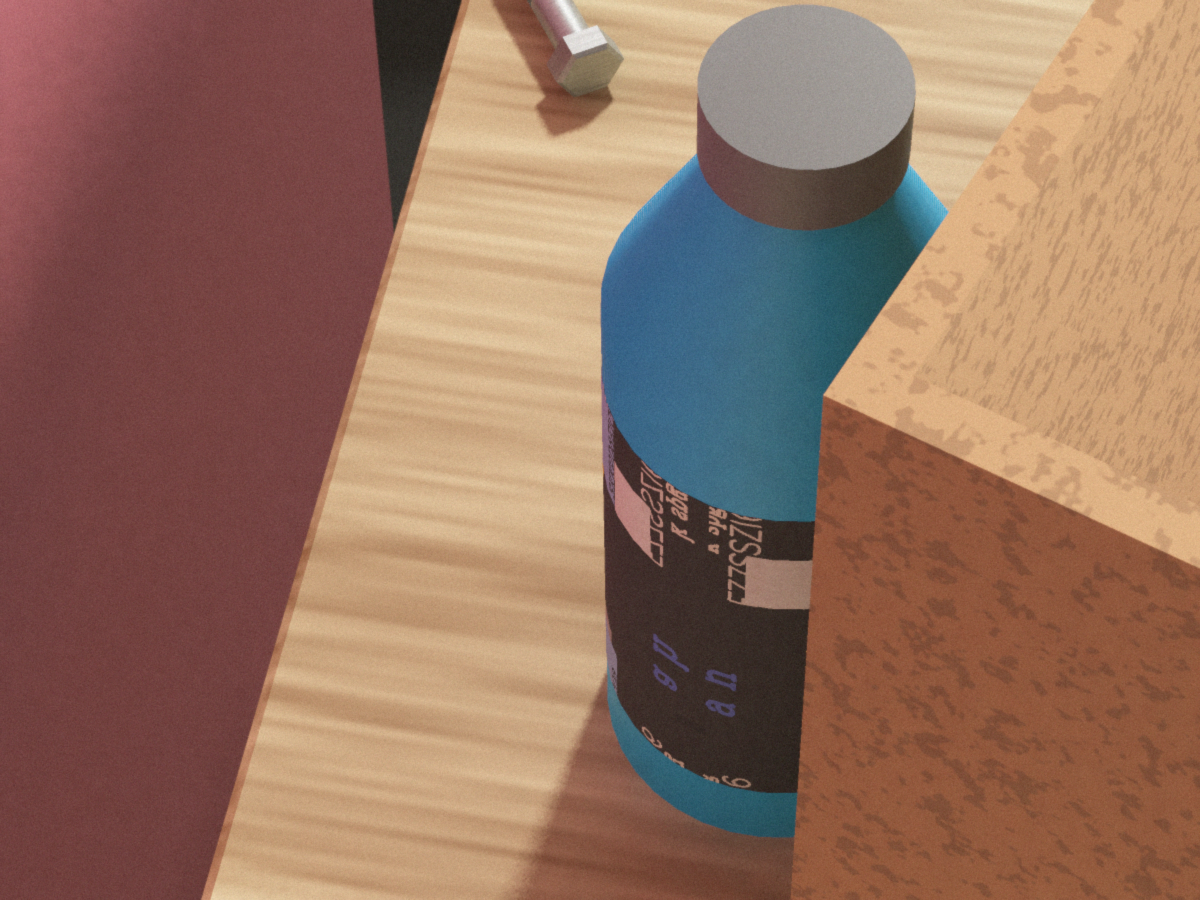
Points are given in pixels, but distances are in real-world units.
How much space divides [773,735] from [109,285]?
0.21 m

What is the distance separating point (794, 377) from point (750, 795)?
0.11 m

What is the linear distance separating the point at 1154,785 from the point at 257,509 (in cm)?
50.9

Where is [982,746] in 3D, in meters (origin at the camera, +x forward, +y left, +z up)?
(0.429, -0.045, -0.035)

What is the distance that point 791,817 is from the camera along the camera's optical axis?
1.990 ft

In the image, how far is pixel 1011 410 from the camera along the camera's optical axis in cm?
44.5

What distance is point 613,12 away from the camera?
72.0 centimetres

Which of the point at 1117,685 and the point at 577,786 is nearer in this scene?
the point at 1117,685

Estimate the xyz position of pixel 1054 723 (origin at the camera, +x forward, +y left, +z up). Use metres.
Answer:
(0.417, -0.052, -0.031)

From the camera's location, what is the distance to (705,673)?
575 mm

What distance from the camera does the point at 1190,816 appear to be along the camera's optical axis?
41.6 cm

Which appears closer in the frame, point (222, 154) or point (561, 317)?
point (561, 317)

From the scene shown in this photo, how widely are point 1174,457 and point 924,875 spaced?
0.406 ft

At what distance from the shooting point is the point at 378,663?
633mm

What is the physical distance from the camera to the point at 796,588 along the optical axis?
55.0 cm

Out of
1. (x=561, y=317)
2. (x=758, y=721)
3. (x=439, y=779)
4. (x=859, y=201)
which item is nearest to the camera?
(x=859, y=201)

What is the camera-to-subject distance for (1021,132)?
414 mm

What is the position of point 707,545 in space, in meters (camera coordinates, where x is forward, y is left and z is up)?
(0.546, -0.016, -0.014)

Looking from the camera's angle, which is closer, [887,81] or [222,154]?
[887,81]

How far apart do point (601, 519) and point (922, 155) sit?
104 millimetres

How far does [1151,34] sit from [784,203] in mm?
83

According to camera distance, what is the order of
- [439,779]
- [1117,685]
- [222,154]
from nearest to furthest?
[1117,685], [439,779], [222,154]

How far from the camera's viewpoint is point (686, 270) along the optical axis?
1.699 ft
